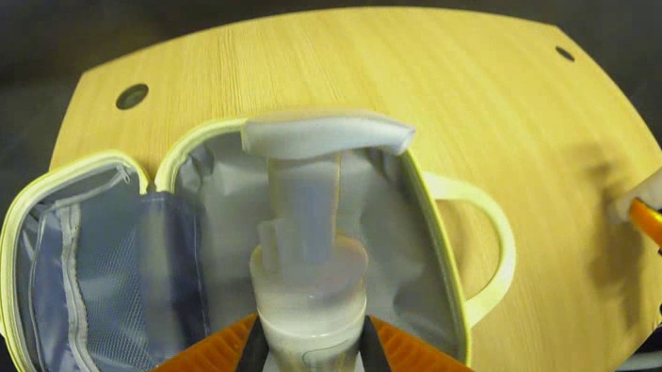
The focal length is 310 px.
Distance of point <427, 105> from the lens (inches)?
Roughly 15.4 in.
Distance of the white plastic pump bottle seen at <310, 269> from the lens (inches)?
Roughly 4.0 in.
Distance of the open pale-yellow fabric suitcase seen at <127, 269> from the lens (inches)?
Roughly 8.9 in.
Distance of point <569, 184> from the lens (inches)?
Roughly 13.4 in.
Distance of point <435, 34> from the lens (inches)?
Roughly 18.5 in.
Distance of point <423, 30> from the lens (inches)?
Roughly 18.6 in.
